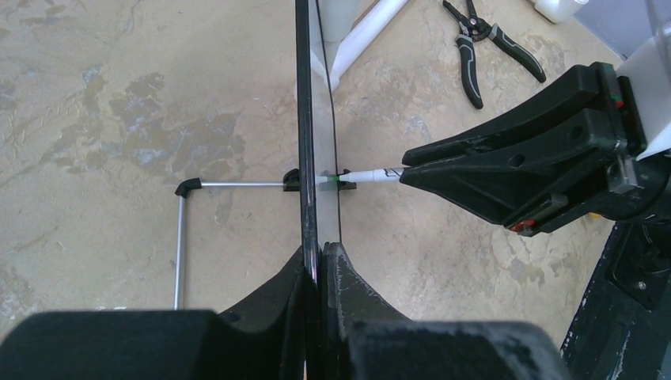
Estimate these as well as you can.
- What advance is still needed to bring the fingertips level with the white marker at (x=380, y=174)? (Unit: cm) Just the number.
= 10.4
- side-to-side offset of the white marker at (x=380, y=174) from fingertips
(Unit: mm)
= right: 39
